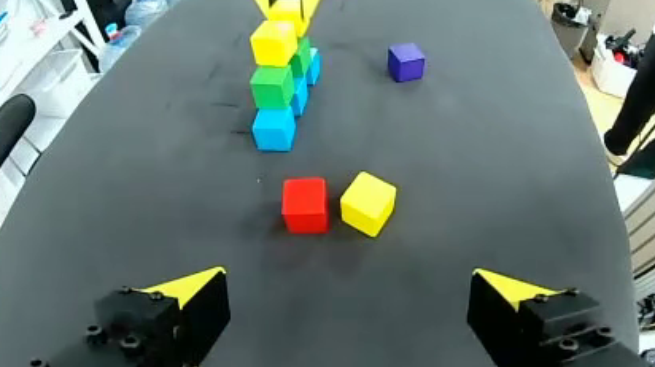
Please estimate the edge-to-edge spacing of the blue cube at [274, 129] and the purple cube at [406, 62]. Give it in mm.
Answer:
123
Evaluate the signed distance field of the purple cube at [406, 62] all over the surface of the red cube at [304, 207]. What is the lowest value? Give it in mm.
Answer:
159
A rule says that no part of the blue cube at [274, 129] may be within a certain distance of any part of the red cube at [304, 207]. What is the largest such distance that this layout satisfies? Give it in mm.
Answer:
52
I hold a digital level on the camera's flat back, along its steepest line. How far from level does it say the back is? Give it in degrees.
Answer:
34
